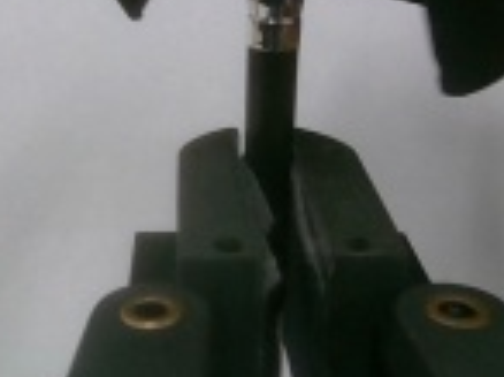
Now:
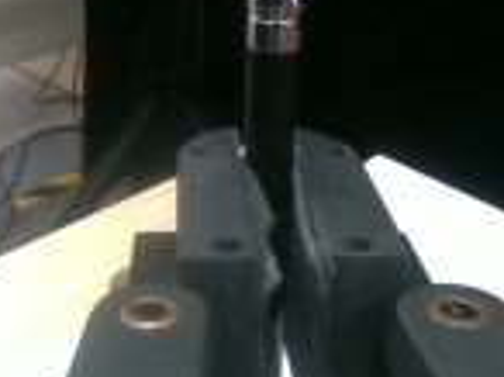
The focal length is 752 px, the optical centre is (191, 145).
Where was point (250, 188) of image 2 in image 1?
on the gripper
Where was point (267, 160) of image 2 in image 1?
on the gripper
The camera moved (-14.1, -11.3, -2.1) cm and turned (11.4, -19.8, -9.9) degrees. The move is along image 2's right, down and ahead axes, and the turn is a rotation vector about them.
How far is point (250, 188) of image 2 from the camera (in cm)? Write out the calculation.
Same point in image 1: it moves with the camera, so can't triangulate
Depth by eye: about 9.2 cm
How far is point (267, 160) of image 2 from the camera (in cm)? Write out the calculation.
Same point in image 1: it moves with the camera, so can't triangulate
Depth by eye: about 9.6 cm
